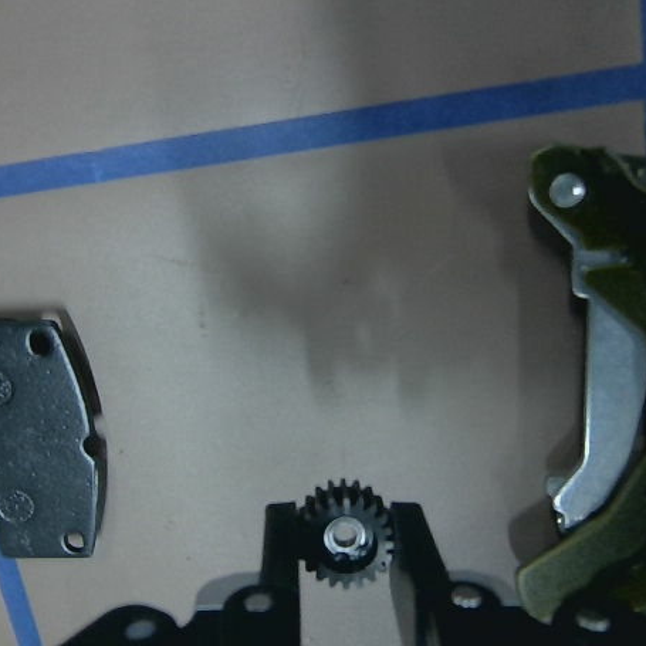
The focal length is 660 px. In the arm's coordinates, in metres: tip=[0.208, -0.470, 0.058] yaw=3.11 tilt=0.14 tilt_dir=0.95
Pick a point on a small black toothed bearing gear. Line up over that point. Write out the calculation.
Small black toothed bearing gear: pixel (347, 524)
Spot straight below the gripper: (343, 543)
Error right in the image ≈ 0.001 m
Error up in the image ≈ 0.012 m
Image right, in the arm's axes = (cos(yaw), sin(yaw)) = (cos(3.11), sin(3.11)) = (-1.000, 0.032)
Image up, in the arm's axes = (-sin(yaw), cos(yaw)) = (-0.032, -1.000)
Move = error right * image right + error up * image up = 0.001 * (-1.000, 0.032) + 0.012 * (-0.032, -1.000) = (-0.001, -0.012) m
Target = tip + move = (0.208, -0.470) + (-0.001, -0.012) = (0.207, -0.482) m
Distance to move = sqrt((-0.001)^2 + (-0.012)^2) = 0.012 m
Lined up already (within 0.02 m)? 0.012 < 0.02, so yes
